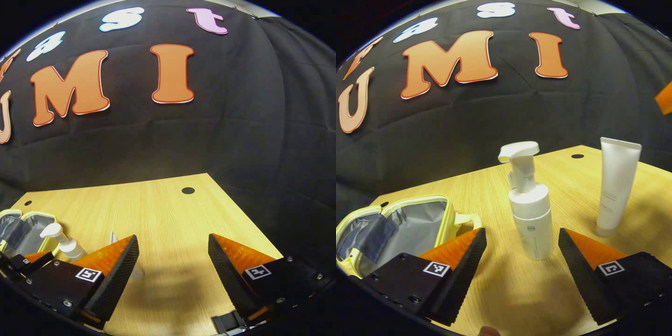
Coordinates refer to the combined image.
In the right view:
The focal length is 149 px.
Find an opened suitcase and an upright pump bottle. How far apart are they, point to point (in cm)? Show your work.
Opened suitcase: at (410, 228), depth ≈ 27.6 cm
Upright pump bottle: at (529, 210), depth ≈ 13.3 cm
Difference across the image ≈ 31.7 cm
Depth difference = 27.6 - 13.3 = 14.3 cm
Distance = sqrt(difference across the image^2 + depth difference^2) = sqrt(31.7^2 + 14.3^2) = 34.8 cm
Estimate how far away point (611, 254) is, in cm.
7.8
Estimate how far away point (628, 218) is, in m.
0.217
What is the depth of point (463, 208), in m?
0.357
